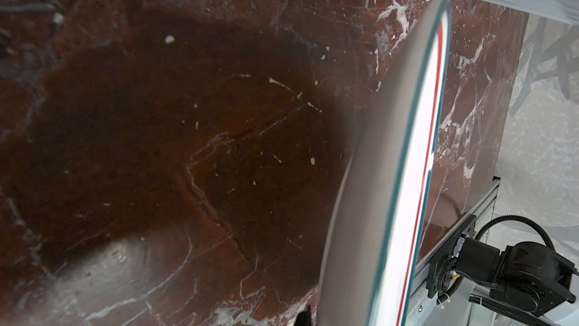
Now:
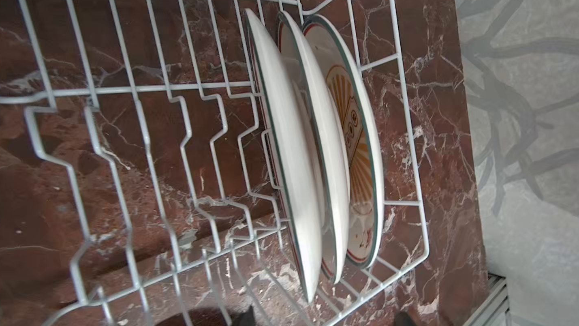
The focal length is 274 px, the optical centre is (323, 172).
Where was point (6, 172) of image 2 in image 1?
out of view
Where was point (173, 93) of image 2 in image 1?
out of view
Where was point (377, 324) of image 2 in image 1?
[444, 163]
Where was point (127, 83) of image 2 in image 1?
out of view
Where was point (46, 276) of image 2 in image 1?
out of view
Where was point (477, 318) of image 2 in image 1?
[482, 203]
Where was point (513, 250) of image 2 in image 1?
[518, 151]
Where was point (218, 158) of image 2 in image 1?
out of view
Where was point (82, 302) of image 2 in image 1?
out of view
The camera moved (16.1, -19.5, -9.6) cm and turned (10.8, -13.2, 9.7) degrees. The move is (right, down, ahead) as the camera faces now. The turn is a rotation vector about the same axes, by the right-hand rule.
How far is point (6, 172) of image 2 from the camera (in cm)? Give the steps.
Match in image 1: out of view, so can't triangulate
Depth ~ 19.6 cm
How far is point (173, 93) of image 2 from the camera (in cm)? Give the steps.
Match in image 1: out of view, so can't triangulate
Depth ~ 25.8 cm
